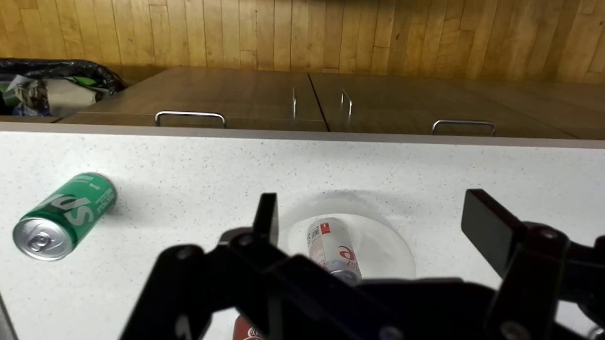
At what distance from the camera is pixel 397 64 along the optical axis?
1.243 metres

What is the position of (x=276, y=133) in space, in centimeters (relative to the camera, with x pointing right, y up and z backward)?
(-3.8, 4.2, -44.6)

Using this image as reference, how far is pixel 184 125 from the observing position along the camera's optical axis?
0.504 metres

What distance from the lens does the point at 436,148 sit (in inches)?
17.33

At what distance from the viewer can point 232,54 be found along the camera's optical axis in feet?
3.968

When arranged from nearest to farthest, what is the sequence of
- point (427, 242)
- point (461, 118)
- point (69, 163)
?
1. point (69, 163)
2. point (427, 242)
3. point (461, 118)

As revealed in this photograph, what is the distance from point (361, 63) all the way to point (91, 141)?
100.0 centimetres

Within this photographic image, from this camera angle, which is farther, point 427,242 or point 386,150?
point 427,242

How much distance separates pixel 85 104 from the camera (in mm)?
809

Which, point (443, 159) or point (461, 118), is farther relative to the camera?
point (461, 118)

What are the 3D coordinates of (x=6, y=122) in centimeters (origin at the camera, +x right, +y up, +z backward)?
(-36.7, 5.4, -42.4)

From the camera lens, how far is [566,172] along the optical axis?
0.462m

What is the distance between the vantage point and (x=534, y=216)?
48.8 cm

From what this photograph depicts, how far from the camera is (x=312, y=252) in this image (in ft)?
1.400

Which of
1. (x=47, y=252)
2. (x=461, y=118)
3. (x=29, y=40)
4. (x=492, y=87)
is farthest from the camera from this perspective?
(x=29, y=40)

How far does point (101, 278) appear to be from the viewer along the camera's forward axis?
0.496 metres

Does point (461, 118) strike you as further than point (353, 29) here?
No

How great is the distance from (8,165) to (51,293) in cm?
20.3

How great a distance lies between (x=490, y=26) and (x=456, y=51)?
0.132m

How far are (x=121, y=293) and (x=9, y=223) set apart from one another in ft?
0.566

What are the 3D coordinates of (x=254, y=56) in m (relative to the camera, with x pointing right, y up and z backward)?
(-0.178, 0.385, -1.215)

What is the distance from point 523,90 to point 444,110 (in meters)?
0.444

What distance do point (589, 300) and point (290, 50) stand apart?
47.17 inches
